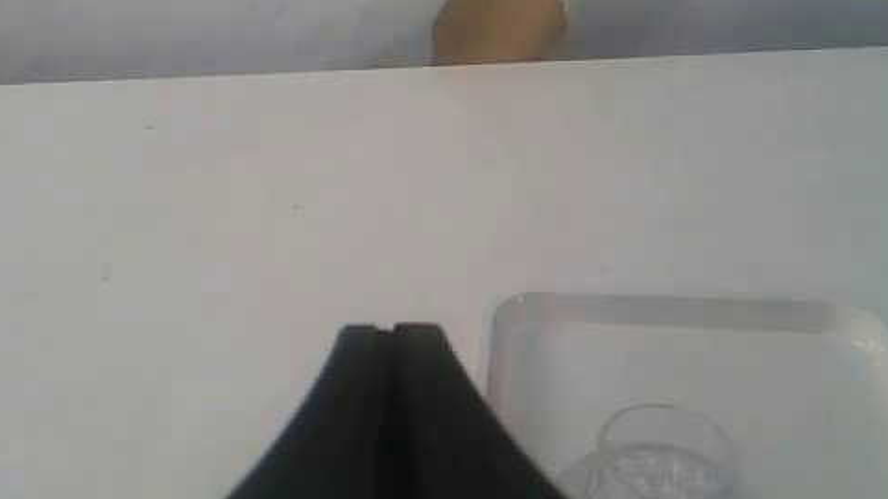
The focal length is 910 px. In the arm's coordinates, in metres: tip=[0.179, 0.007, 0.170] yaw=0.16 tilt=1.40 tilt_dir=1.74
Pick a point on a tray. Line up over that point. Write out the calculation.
Tray: pixel (822, 368)
Spot straight below the gripper: below the picture
Error right in the picture ~ 0.175 m
Error up in the picture ~ 0.200 m
Picture right, in the arm's axes = (cos(yaw), sin(yaw)) = (cos(0.16), sin(0.16)) = (0.987, 0.159)
Picture up, in the arm's axes = (-sin(yaw), cos(yaw)) = (-0.159, 0.987)
Move = error right * picture right + error up * picture up = 0.175 * (0.987, 0.159) + 0.200 * (-0.159, 0.987) = (0.141, 0.225) m
Target = tip + move = (0.179, 0.007) + (0.141, 0.225) = (0.320, 0.232) m
Length of the move = sqrt(0.141**2 + 0.225**2) = 0.266 m
Already lined up (within 0.02 m)? 0.266 >= 0.02, so no
